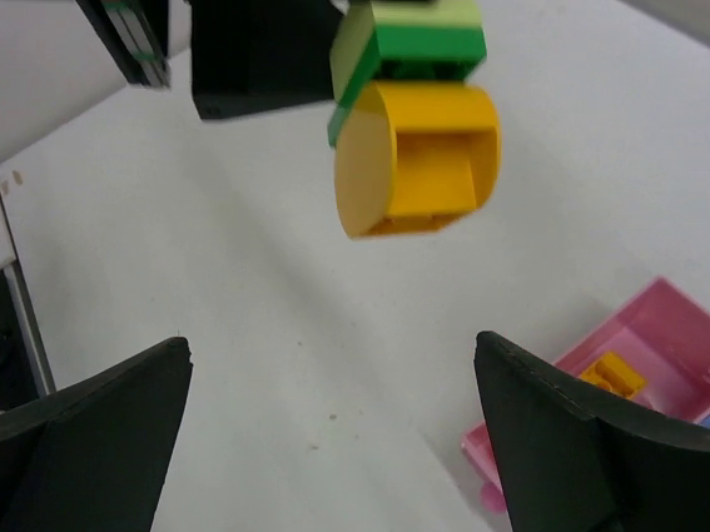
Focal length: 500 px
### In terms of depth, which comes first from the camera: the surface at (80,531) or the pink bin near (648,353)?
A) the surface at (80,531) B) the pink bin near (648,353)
A)

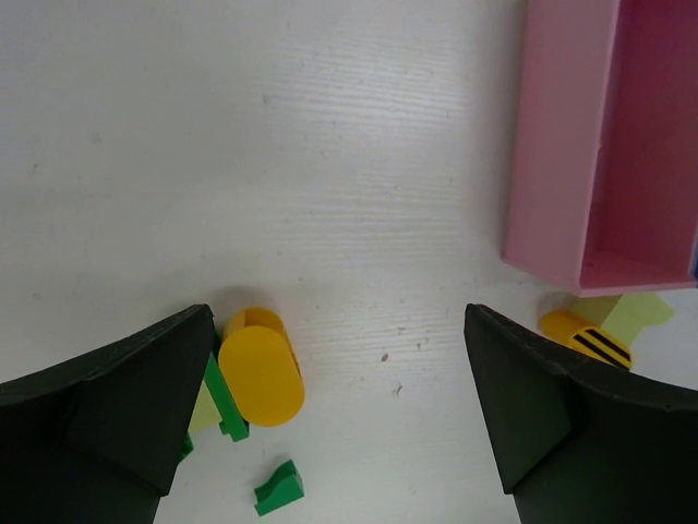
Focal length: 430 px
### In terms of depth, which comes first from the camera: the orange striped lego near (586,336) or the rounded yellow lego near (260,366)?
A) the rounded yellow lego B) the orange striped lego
A)

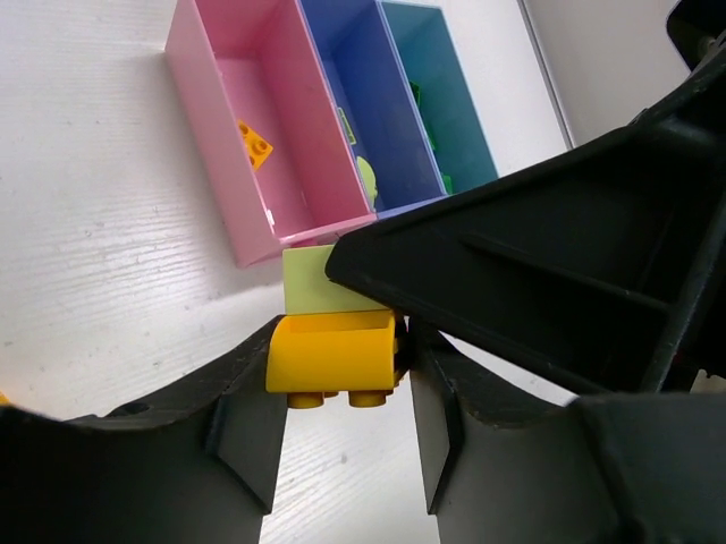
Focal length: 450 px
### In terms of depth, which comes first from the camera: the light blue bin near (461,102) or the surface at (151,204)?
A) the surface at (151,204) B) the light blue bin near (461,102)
A)

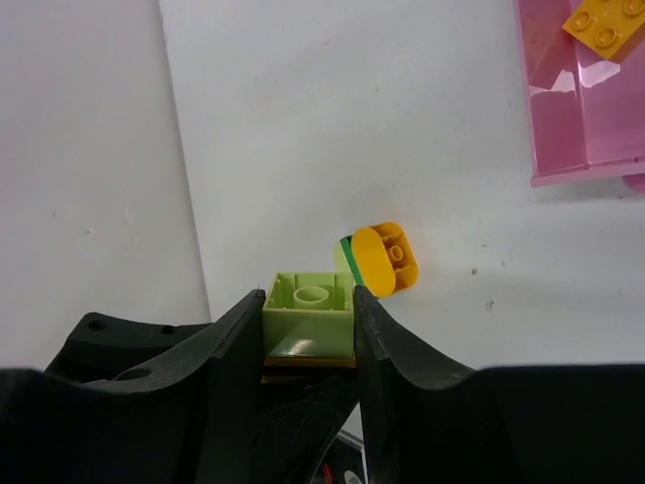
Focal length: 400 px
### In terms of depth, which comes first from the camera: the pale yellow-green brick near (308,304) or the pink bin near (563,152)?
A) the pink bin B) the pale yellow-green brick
B)

